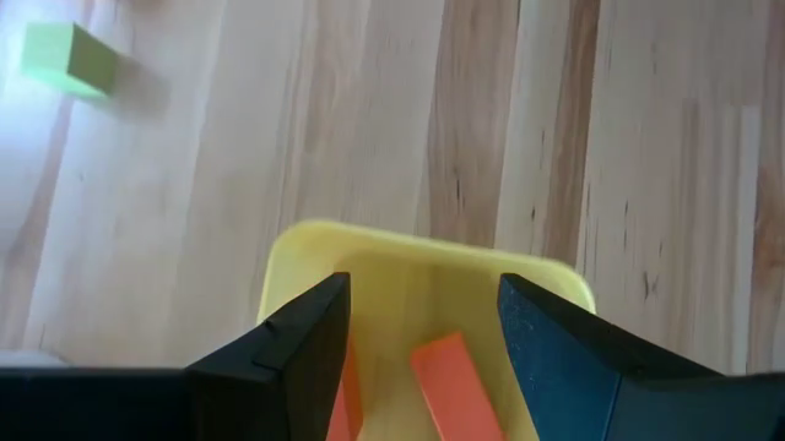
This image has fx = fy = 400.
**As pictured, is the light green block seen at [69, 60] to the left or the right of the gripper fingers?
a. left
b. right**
a

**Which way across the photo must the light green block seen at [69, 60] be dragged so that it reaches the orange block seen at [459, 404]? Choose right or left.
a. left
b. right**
b

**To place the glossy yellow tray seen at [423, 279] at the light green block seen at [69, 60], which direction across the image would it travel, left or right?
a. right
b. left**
b

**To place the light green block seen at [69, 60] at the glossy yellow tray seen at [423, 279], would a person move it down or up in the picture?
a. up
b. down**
b

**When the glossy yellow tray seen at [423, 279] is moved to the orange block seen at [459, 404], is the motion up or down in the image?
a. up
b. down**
b

